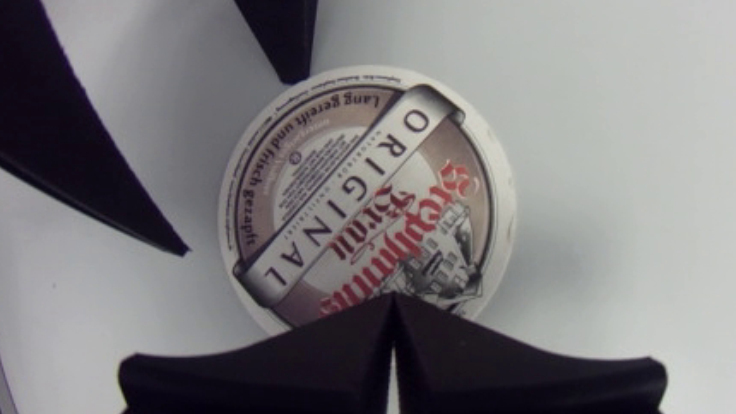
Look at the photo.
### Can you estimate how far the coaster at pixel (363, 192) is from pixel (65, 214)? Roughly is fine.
163 mm.

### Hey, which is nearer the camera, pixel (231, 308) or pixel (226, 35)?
Pixel (231, 308).

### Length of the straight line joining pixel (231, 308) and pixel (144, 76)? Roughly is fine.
120 mm.

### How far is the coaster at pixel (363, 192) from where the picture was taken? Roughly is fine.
120 mm.

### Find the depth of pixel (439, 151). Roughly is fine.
117 mm.

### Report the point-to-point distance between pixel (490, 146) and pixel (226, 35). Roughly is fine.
120 mm.

